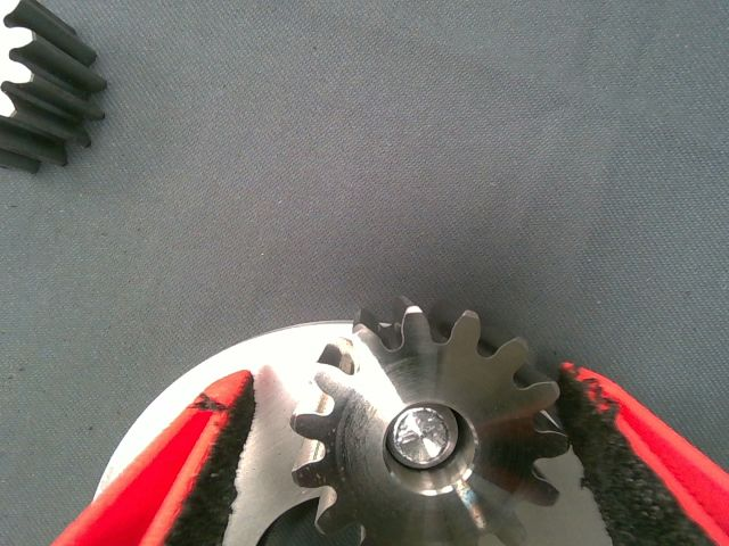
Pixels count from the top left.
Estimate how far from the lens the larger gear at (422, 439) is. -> approximately 8 cm
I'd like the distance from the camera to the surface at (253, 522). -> approximately 11 cm
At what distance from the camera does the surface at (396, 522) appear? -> approximately 8 cm
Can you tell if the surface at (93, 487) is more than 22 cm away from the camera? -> no
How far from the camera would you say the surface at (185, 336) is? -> approximately 11 cm
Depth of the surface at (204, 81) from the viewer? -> approximately 11 cm
